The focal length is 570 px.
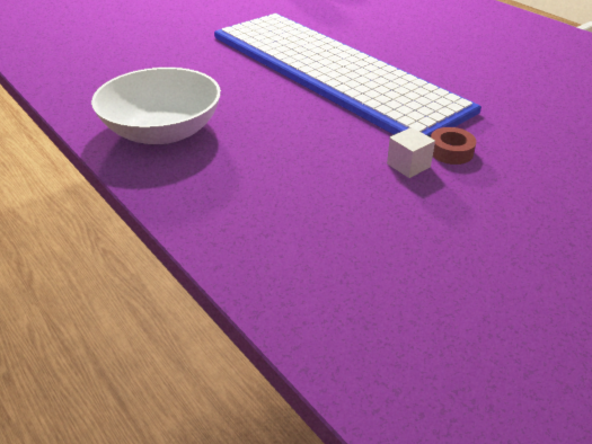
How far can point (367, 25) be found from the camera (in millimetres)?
985

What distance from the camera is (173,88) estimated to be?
74.9 cm

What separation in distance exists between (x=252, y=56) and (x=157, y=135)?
29.1 centimetres

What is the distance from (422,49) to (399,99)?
0.709ft

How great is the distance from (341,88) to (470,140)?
199mm

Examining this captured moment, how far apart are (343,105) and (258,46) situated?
20.3 cm

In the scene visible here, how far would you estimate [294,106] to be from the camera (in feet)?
2.504

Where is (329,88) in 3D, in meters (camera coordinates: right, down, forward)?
(0.046, -0.184, 0.773)

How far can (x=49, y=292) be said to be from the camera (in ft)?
4.917

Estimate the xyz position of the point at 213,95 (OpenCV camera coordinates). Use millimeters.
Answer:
(-103, -159, 714)

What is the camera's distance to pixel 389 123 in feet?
2.309

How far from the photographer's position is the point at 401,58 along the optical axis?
882mm

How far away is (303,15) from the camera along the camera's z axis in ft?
3.346

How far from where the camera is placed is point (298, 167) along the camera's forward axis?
2.148 ft

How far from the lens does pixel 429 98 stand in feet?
2.448

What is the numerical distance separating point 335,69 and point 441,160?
0.242 meters

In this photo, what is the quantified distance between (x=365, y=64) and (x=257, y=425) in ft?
2.552

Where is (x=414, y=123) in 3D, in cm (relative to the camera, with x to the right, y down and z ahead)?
(14.7, -12.3, 69.7)
